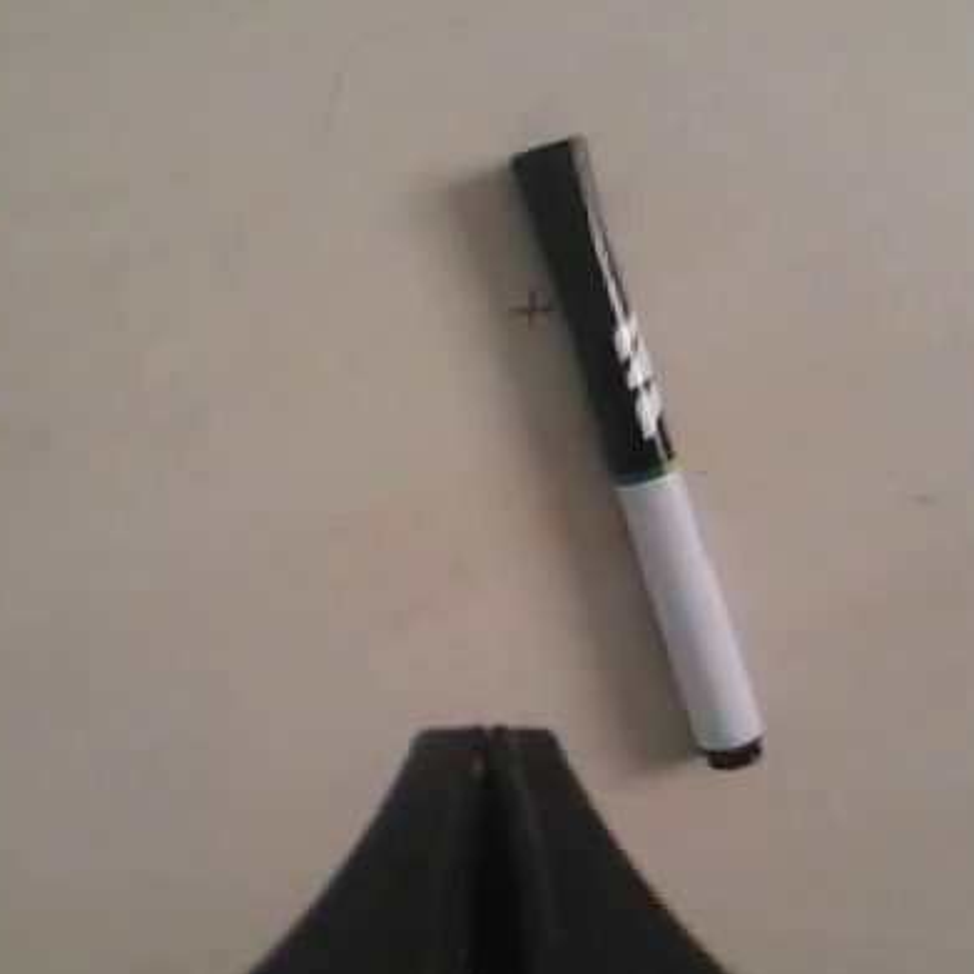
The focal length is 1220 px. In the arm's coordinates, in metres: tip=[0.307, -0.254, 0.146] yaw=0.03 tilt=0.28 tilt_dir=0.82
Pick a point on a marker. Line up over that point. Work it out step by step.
Marker: at (638, 447)
Where the gripper would land: (345, 521)
Gap right in the image ≈ 0.066 m
Gap up in the image ≈ 0.017 m
Image right, in the arm's axes = (cos(yaw), sin(yaw)) = (cos(0.03), sin(0.03)) = (1.000, 0.030)
Image up, in the arm's axes = (-sin(yaw), cos(yaw)) = (-0.030, 1.000)
Move = gap right × image right + gap up × image up = 0.066 × (1.000, 0.030) + 0.017 × (-0.030, 1.000) = (0.065, 0.019) m
Target = tip + move = (0.307, -0.254) + (0.065, 0.019) = (0.372, -0.235) m
Length of the move = √(0.065² + 0.019²) = 0.068 m
Lined up to begin with (within 0.02 m)? 0.068 ≥ 0.02, so no
